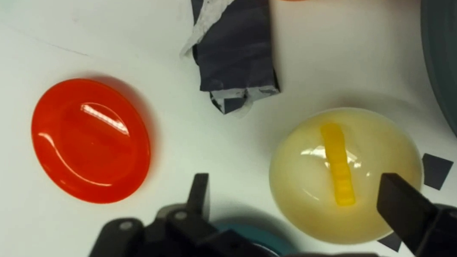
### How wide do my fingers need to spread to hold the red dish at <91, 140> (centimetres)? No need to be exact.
10

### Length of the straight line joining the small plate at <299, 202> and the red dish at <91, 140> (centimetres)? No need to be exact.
16

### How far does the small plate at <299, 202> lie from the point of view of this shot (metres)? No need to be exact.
0.19

